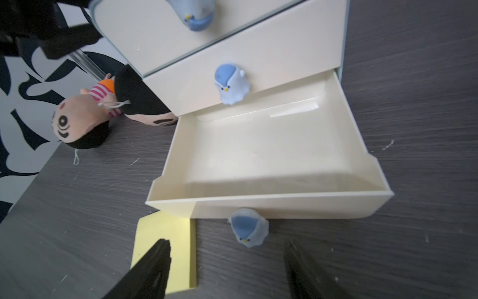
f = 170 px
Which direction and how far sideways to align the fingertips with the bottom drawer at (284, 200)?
Right by 3.4 cm.
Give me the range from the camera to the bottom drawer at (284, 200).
Around 10.8 cm.
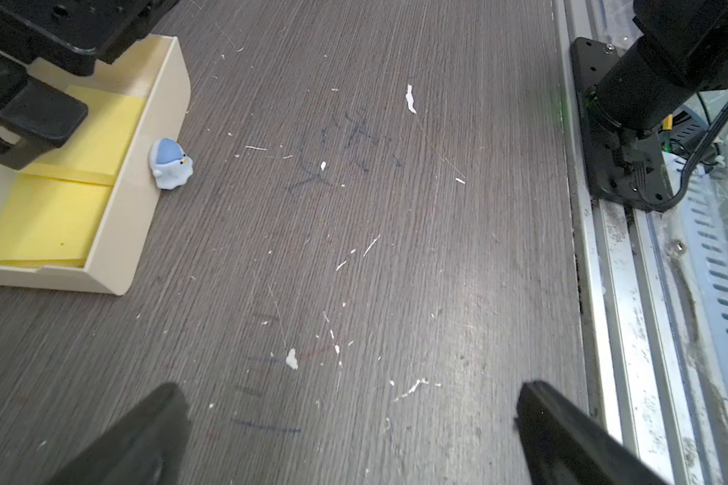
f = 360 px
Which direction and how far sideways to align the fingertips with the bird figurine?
Left by 11.5 cm.
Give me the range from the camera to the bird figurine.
Around 23.6 cm.
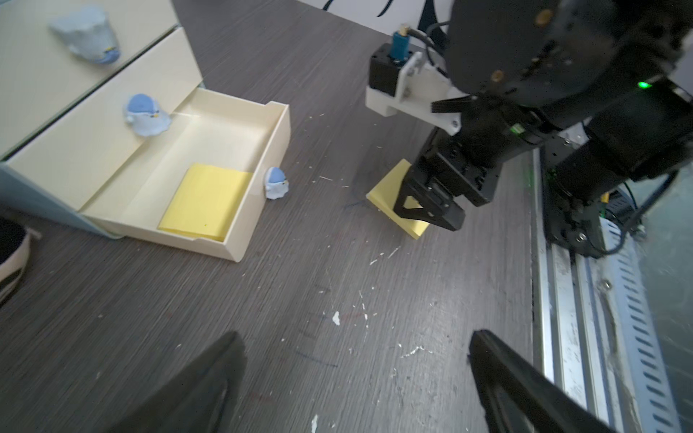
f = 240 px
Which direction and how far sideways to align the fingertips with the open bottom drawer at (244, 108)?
Left by 13.3 cm.
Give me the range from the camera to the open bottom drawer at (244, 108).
Around 29.9 cm.
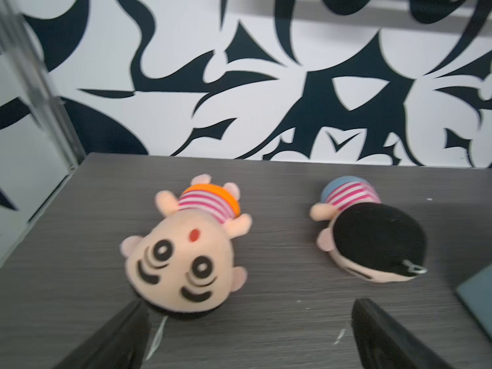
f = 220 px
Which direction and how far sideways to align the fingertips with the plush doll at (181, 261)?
Left by 6.4 cm.
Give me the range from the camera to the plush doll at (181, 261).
Around 21.8 cm.
